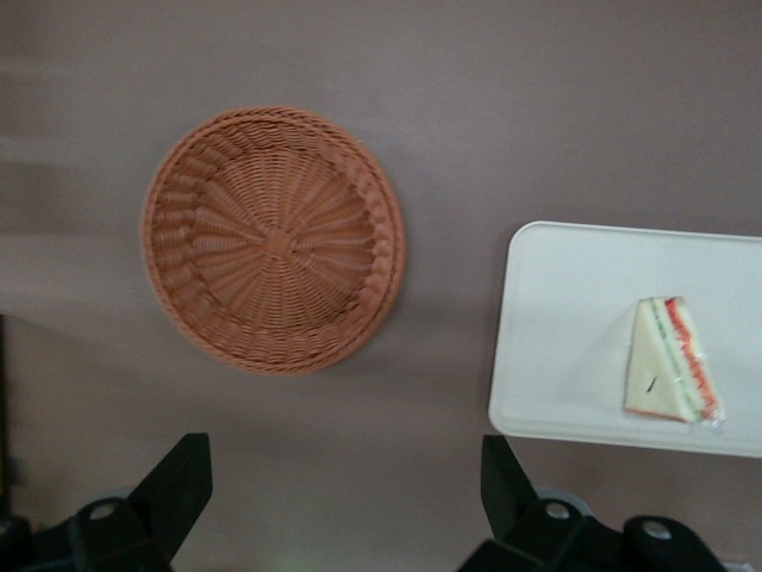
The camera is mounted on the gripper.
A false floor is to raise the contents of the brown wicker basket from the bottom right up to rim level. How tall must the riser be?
4.5 cm
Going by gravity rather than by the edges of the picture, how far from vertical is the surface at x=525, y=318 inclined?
89°
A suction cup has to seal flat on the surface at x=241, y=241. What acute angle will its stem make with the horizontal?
85°
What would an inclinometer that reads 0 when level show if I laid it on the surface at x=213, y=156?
61°
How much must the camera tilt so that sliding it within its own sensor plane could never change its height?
11°
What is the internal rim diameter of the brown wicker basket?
27.3 cm
